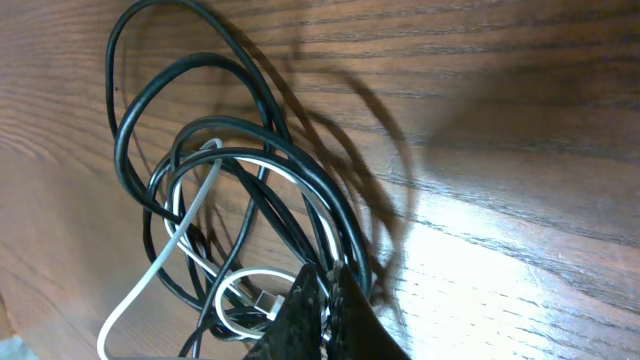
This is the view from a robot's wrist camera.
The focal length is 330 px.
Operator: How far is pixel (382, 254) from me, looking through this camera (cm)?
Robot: ~14.4 centimetres
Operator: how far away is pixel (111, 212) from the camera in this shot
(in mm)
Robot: ~292 millimetres
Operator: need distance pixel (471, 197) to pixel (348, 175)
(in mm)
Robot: ~51 millimetres
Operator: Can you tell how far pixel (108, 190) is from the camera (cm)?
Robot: ~28.3 centimetres
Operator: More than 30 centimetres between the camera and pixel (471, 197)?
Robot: no
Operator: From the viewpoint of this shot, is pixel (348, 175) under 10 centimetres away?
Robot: no
